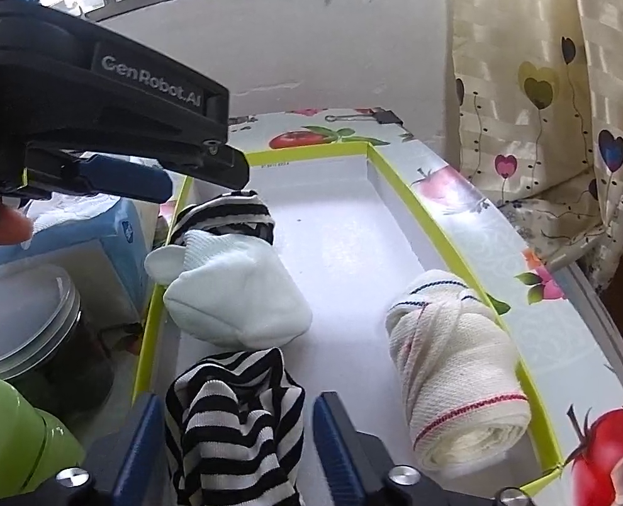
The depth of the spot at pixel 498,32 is 468 mm.
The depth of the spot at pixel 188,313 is 152 mm.
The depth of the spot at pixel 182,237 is 175 mm.
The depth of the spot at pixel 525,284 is 211 mm.
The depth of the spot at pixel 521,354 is 176 mm.
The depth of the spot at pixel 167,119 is 89 mm.
